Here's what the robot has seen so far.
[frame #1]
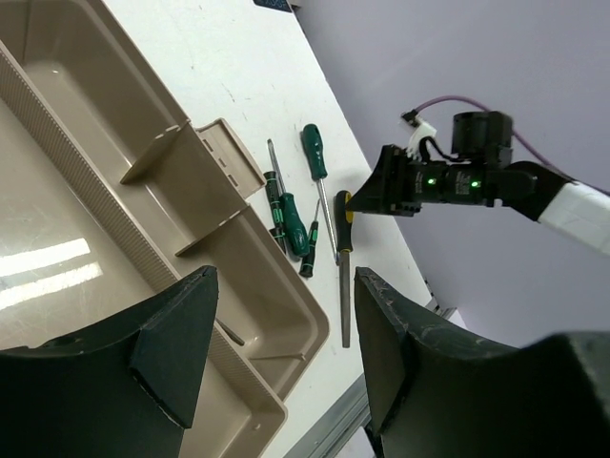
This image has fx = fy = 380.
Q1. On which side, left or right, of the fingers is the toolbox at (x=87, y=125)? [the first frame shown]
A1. left

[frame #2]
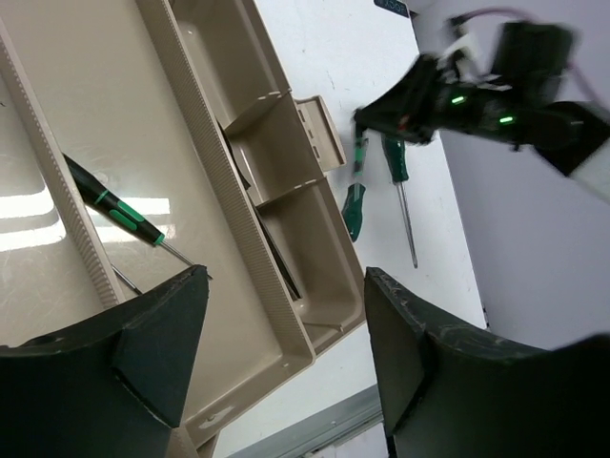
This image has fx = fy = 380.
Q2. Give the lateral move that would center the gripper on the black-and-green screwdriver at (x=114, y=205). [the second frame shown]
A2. left: 12.1 cm

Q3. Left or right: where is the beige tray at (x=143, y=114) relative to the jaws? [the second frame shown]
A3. left

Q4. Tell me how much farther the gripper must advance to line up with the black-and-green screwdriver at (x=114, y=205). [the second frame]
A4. 9.3 cm

